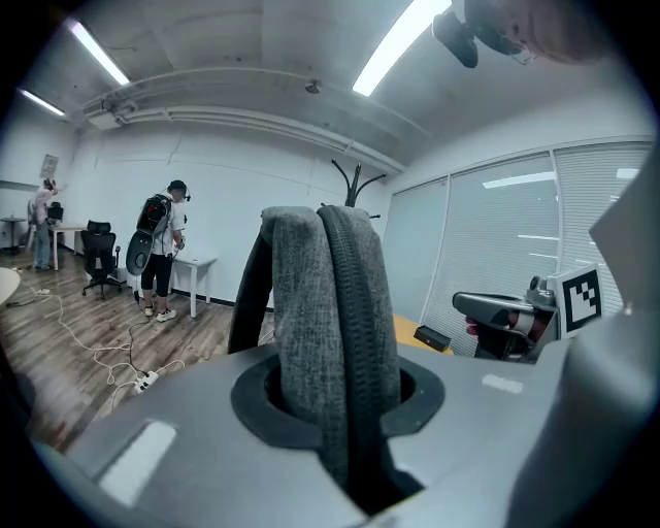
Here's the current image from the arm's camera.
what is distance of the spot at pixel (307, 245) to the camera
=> Close to 0.2 feet.
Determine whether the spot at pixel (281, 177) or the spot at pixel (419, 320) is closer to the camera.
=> The spot at pixel (419, 320), I think.
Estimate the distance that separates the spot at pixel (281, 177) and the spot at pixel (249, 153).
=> 2.1 feet or so.
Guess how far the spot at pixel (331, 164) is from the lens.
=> Its depth is about 7.5 feet.
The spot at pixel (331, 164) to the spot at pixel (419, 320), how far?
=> 8.3 feet or so.
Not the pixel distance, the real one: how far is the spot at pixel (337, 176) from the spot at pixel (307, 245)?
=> Best guess: 8.7 feet.
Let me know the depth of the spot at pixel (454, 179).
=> It's 4.3 feet away.
